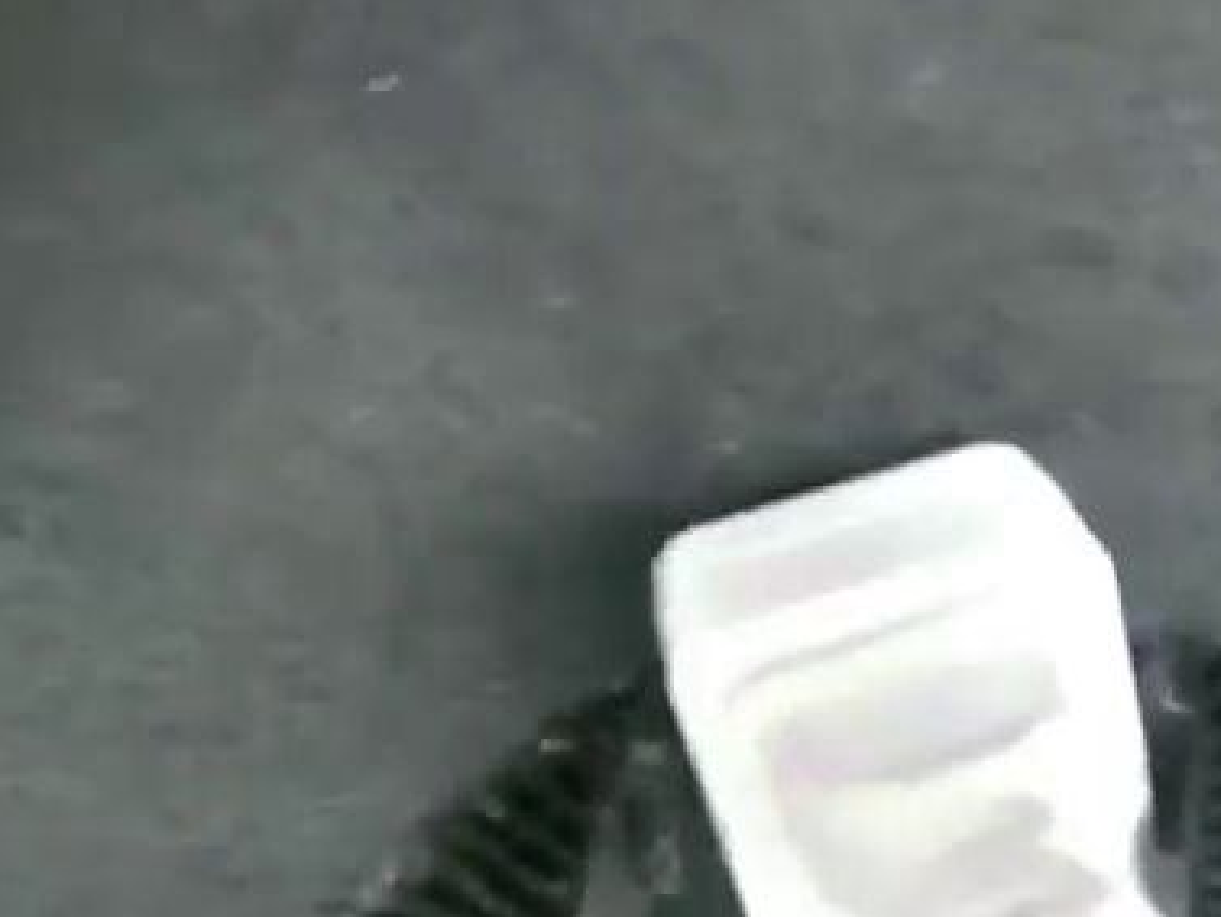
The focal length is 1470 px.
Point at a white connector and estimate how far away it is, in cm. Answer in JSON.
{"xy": [895, 649], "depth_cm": 10.1}
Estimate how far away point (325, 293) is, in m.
0.10
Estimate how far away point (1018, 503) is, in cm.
10.4
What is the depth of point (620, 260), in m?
0.10
